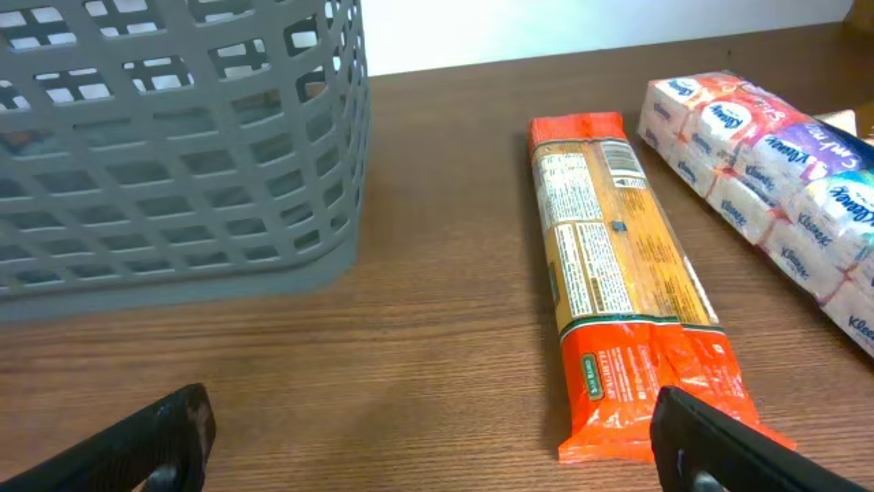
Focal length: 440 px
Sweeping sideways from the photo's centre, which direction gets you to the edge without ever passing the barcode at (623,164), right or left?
Left
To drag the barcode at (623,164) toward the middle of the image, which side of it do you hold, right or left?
Left
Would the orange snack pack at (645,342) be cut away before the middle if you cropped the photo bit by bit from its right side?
Yes
